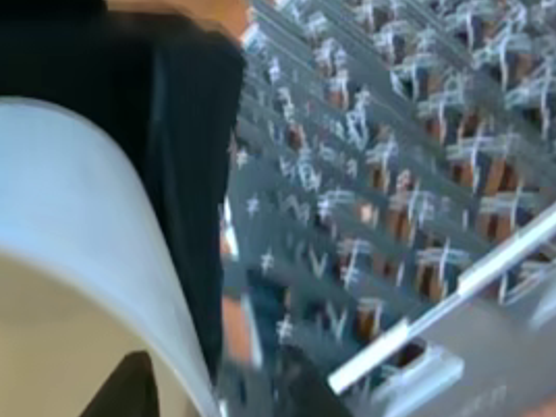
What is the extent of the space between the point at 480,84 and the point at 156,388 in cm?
41.5

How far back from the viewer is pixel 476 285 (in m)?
0.30

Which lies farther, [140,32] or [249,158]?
[249,158]

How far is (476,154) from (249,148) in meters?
0.19

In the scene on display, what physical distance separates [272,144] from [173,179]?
0.43 metres

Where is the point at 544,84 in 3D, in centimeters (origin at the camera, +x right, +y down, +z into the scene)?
(16.2, -7.7, 42.8)

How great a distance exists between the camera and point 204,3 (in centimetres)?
69.3

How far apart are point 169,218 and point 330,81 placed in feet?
1.54

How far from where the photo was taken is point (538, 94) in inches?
16.87

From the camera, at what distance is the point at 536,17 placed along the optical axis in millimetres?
456

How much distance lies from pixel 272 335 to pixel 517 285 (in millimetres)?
185

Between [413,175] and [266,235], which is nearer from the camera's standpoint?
[413,175]

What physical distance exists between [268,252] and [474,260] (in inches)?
5.73

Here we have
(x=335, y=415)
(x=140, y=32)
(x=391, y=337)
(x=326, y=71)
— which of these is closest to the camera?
(x=335, y=415)

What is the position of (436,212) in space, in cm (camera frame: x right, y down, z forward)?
(9.8, 0.2, 44.0)

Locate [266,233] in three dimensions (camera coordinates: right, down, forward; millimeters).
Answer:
(-10, 18, 506)

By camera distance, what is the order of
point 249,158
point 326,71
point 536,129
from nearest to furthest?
point 536,129, point 249,158, point 326,71

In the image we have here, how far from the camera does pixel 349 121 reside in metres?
0.56

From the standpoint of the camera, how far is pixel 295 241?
0.50m

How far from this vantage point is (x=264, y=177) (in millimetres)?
540

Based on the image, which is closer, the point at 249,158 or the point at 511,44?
the point at 511,44

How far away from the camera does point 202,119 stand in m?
0.14

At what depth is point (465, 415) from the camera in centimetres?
36.5
